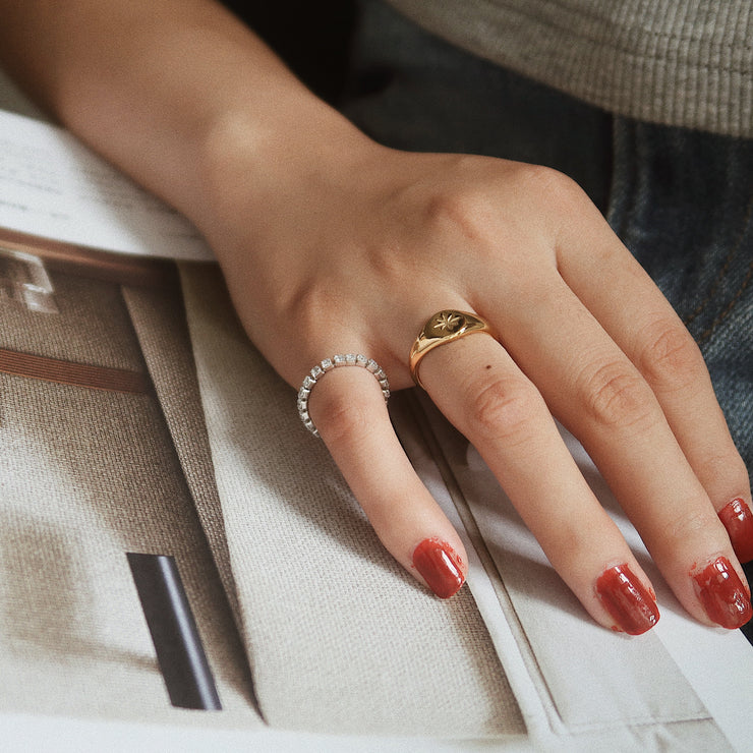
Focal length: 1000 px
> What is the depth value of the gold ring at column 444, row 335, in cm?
roughly 22.3 centimetres
